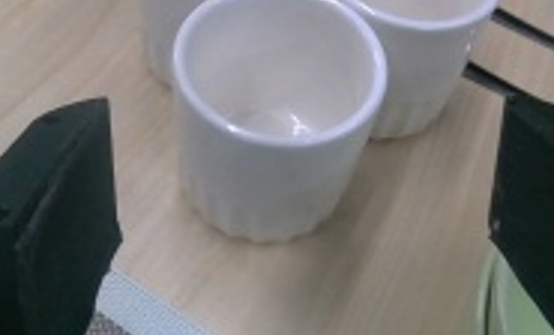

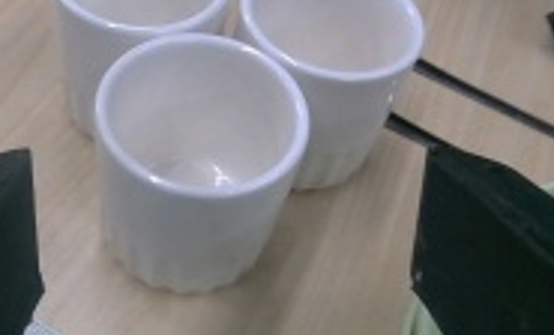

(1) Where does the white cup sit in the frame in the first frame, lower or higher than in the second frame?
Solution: Higher
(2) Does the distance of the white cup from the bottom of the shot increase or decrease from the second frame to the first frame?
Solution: Increase
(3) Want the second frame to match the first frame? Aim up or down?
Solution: Down
